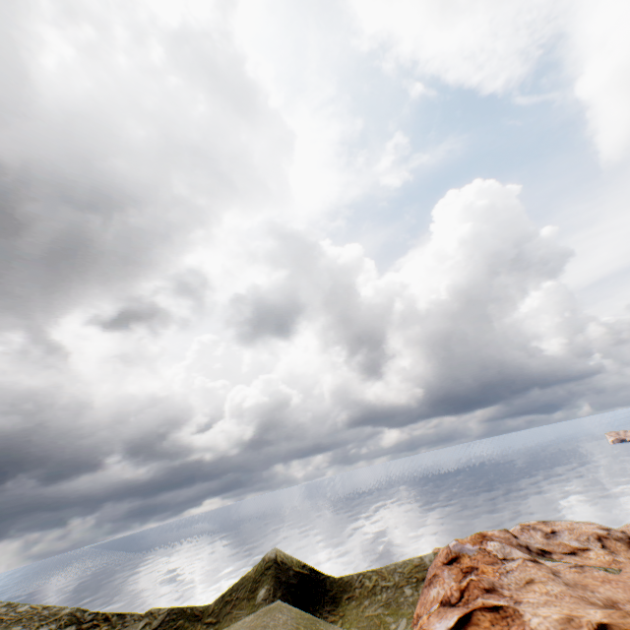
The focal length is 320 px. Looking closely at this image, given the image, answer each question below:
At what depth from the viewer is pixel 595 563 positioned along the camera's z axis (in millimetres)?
27234

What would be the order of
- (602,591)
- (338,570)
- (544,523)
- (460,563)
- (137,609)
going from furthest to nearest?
(137,609) → (338,570) → (544,523) → (460,563) → (602,591)

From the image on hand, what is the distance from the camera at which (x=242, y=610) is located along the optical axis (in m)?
23.2

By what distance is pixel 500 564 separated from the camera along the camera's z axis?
20.2 m

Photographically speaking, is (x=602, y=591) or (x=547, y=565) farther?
(x=547, y=565)

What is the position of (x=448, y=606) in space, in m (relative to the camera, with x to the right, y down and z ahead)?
(7.15, 15.64, 16.88)

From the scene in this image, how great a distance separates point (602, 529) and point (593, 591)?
24544 millimetres

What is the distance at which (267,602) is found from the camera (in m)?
22.6

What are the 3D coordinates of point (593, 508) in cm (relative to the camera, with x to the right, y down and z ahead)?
(6571, 4571, 7444)

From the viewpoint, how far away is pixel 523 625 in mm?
13477

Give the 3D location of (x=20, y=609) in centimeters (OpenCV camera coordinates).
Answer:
(-2362, 2362, 2523)

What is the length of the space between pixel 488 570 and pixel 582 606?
18.9 feet

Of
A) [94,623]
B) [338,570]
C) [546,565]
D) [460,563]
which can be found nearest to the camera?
[546,565]

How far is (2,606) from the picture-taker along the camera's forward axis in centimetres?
2536

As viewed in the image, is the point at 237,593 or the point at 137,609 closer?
the point at 237,593

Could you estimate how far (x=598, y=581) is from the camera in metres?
18.8

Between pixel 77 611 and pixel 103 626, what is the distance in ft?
9.71

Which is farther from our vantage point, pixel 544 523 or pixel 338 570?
pixel 338 570

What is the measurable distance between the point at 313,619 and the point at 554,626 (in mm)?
10740

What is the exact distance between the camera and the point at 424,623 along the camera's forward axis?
1631 cm

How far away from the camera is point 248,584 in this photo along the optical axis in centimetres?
2519

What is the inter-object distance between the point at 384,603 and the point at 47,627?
25315mm

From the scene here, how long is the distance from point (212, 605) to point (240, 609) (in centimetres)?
375
